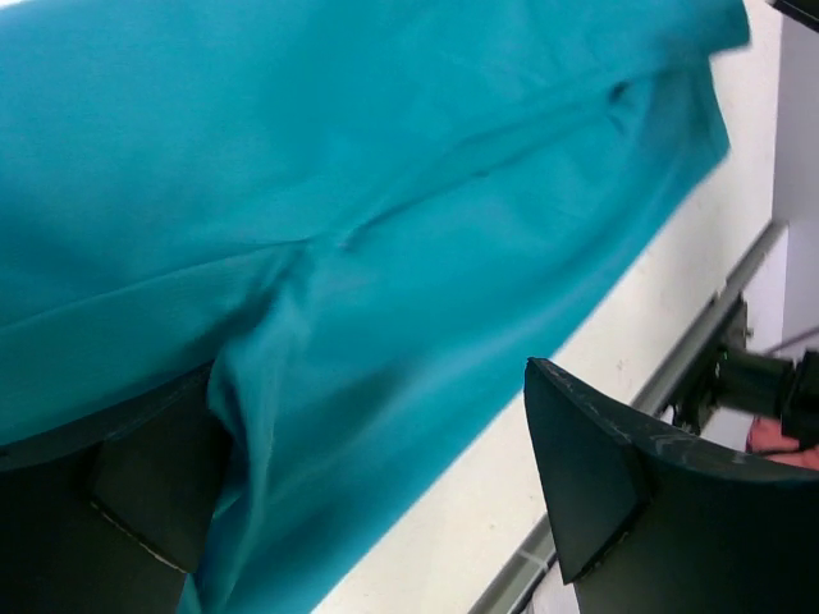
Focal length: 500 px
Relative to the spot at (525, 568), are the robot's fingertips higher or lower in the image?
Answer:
higher
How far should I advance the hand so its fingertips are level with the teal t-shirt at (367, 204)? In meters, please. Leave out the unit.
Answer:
0.068
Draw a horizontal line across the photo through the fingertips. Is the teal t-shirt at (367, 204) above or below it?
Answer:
above
